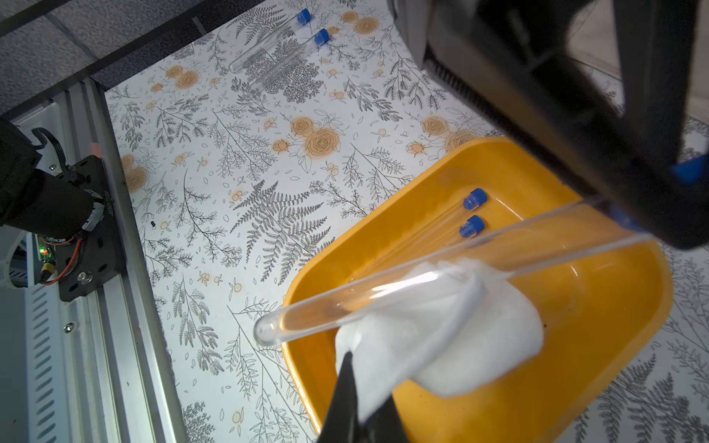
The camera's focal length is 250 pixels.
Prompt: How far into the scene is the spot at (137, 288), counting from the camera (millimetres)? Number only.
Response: 282

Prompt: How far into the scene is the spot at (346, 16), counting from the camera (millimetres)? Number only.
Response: 414

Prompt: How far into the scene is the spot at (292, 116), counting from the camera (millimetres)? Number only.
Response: 345

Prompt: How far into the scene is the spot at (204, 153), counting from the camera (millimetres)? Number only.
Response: 342

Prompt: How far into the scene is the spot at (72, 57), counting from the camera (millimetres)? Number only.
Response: 434

